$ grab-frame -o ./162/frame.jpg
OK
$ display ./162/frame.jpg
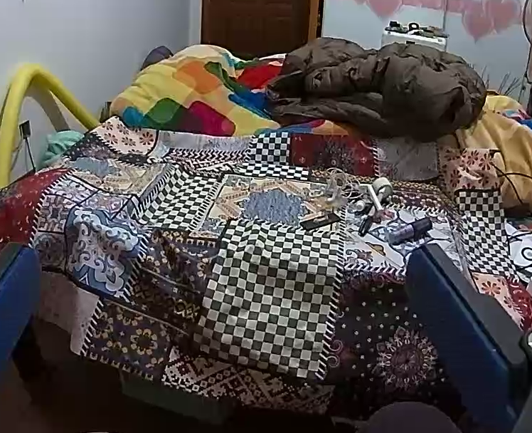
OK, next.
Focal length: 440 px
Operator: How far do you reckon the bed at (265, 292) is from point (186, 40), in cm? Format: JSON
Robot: {"answer_cm": 295.1}
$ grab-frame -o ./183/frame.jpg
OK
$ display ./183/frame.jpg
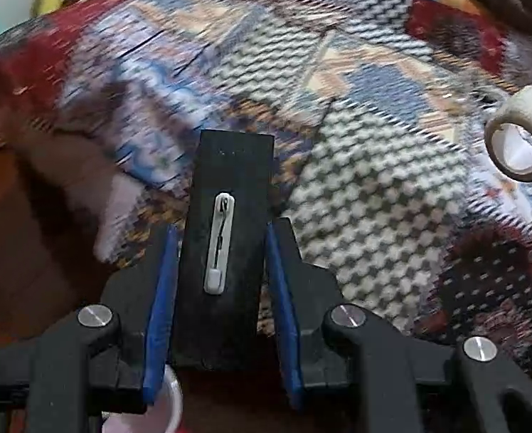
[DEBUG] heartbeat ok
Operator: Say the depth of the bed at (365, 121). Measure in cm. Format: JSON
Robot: {"answer_cm": 51.6}
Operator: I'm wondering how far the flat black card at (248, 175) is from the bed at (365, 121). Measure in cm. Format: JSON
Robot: {"answer_cm": 41.8}
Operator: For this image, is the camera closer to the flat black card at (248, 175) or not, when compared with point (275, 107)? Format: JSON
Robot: {"answer": true}
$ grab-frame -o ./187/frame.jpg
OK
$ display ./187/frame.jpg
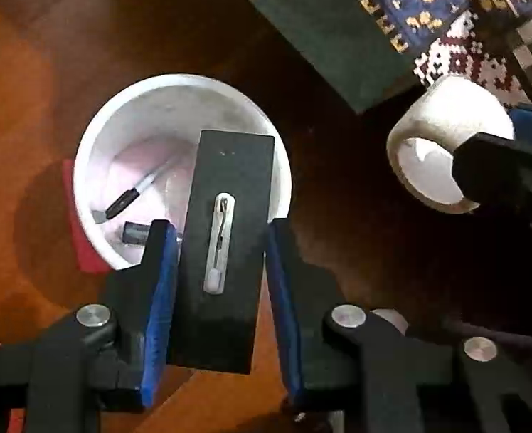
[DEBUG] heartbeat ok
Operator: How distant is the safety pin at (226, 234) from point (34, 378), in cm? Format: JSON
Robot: {"answer_cm": 7.1}
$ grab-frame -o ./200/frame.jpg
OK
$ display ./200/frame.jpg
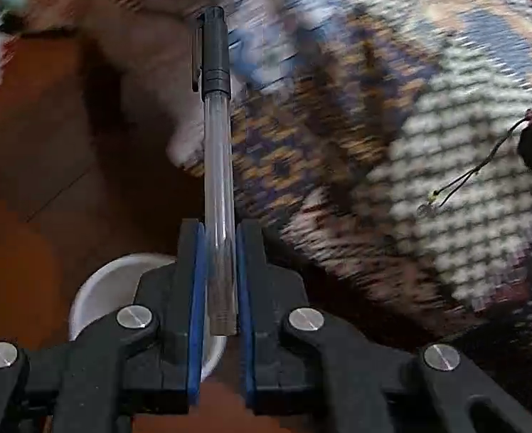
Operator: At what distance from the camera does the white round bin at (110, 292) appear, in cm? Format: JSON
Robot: {"answer_cm": 56.8}
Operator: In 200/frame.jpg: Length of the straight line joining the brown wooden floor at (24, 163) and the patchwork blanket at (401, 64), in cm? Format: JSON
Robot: {"answer_cm": 68.5}
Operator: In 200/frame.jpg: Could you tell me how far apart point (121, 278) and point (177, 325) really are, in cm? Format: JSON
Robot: {"answer_cm": 50.8}
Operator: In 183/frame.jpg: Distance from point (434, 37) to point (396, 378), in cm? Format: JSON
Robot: {"answer_cm": 80.4}
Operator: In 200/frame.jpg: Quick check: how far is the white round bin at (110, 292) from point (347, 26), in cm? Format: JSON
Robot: {"answer_cm": 44.8}
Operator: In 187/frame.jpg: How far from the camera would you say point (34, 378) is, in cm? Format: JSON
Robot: {"answer_cm": 6.3}
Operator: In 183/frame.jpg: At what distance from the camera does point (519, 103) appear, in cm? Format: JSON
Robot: {"answer_cm": 16.0}
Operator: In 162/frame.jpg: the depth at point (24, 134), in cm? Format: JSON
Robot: {"answer_cm": 152.8}
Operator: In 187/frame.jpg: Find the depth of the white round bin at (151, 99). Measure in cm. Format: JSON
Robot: {"answer_cm": 36.9}
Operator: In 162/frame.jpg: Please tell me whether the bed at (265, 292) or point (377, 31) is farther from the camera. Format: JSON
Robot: {"answer": "point (377, 31)"}
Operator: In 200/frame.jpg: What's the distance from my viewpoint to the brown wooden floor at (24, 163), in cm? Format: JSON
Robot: {"answer_cm": 73.8}
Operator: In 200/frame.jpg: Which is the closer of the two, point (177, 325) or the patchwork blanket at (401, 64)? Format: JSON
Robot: {"answer": "point (177, 325)"}
